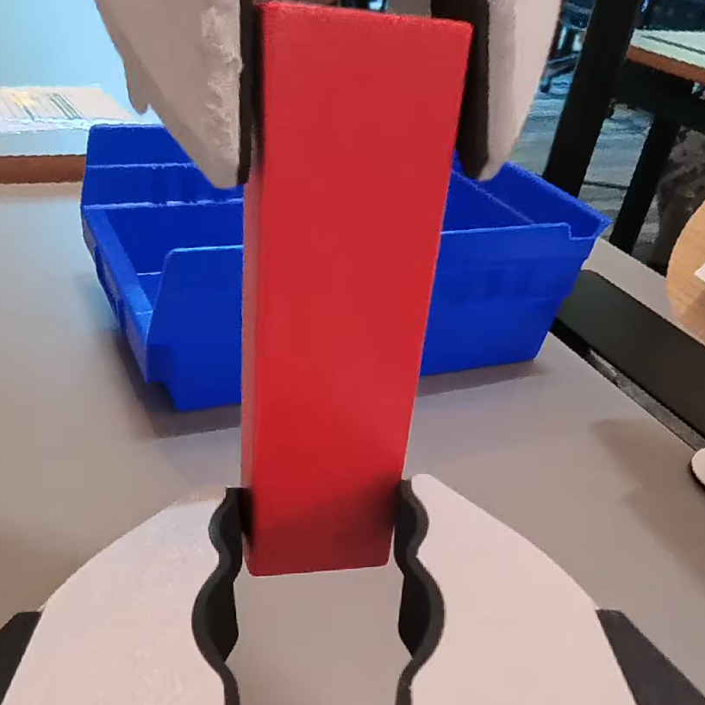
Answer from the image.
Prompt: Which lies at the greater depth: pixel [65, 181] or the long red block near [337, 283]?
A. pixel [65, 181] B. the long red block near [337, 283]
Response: A.

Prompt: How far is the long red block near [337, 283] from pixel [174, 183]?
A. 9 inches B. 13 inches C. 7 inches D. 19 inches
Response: D.

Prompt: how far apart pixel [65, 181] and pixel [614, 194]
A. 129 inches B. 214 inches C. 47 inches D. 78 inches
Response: A.

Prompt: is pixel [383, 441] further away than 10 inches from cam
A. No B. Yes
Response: A.

